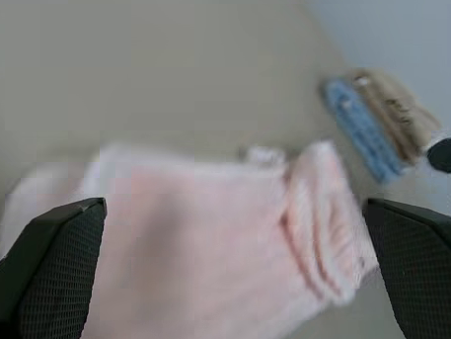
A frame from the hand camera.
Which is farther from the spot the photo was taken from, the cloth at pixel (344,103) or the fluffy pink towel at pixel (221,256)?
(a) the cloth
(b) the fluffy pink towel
(a) the cloth
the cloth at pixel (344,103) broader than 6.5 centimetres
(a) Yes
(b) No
(b) No
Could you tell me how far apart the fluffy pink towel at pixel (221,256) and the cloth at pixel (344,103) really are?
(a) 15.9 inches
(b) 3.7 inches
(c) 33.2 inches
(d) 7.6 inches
(a) 15.9 inches
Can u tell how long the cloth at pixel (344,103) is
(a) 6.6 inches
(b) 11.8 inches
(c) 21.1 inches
(a) 6.6 inches
